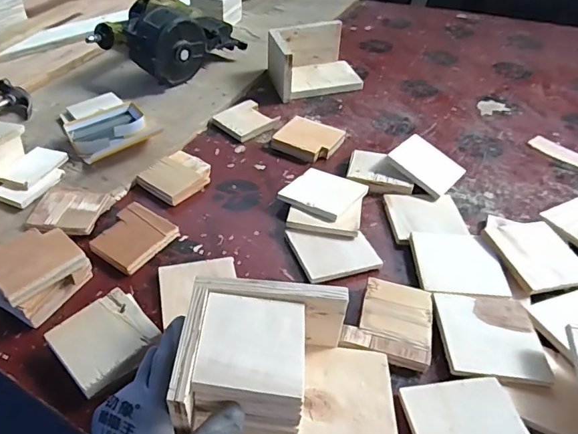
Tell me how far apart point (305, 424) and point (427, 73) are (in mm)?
731

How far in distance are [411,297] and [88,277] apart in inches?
14.59

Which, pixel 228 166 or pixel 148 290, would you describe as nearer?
pixel 148 290

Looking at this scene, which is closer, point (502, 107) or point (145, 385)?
point (145, 385)

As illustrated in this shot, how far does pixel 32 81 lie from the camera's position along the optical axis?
82.7 cm

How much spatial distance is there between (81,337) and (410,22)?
1000mm

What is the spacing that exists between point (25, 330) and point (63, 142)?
13.90 inches

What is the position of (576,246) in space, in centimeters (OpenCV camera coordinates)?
(33.4, 3.5, 61.0)

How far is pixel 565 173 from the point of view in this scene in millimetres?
732

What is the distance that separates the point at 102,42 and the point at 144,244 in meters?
0.471

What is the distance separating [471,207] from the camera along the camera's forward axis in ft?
2.204

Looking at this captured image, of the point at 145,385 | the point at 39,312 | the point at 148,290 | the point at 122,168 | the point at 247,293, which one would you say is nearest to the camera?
the point at 145,385

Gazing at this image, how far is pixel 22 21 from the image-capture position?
3.072ft

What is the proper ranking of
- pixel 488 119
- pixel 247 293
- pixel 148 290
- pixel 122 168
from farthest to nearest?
1. pixel 488 119
2. pixel 122 168
3. pixel 148 290
4. pixel 247 293

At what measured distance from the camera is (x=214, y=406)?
0.388 meters

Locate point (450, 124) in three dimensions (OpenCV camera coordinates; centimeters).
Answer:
(25.8, -15.0, 81.2)

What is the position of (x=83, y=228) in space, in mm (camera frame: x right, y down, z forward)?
(-269, 15, 572)

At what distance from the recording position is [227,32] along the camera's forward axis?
92.9 centimetres

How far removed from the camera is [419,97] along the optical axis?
87.1cm

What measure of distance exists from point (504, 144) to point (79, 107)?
69.2 centimetres

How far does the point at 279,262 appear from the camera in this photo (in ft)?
1.900

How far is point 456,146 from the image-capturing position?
2.517ft
